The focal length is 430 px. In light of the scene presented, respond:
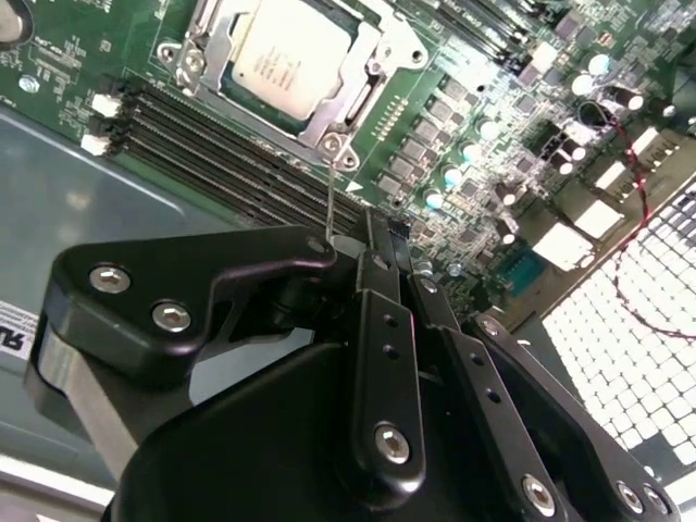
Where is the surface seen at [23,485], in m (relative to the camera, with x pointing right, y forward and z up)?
(-0.078, 0.103, -0.055)

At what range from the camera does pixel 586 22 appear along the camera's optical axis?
0.576ft

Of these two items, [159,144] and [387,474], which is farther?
[159,144]

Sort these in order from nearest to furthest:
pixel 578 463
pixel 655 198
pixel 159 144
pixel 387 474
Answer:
pixel 387 474 → pixel 578 463 → pixel 655 198 → pixel 159 144

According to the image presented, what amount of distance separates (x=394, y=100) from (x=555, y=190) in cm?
9.3

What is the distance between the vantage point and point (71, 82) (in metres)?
0.197

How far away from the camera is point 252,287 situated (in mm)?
96

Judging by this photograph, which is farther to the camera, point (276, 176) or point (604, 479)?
point (276, 176)

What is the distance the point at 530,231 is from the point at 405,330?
0.466 ft

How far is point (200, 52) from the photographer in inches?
7.20

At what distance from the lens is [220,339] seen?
0.095 meters

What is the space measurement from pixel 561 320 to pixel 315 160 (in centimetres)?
13.9

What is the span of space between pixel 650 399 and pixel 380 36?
0.556ft

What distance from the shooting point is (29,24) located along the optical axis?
0.185 meters

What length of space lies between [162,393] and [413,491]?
0.138 ft

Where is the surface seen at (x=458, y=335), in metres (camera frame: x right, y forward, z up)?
(0.026, 0.101, -0.018)

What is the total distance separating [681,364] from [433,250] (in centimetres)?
12.0

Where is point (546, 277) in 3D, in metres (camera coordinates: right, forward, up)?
(0.102, 0.219, -0.010)

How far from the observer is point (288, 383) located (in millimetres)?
75

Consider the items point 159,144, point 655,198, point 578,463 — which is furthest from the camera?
point 159,144

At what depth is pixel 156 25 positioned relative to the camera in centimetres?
18.4

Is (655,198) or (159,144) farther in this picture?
(159,144)

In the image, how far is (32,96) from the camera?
20.2cm
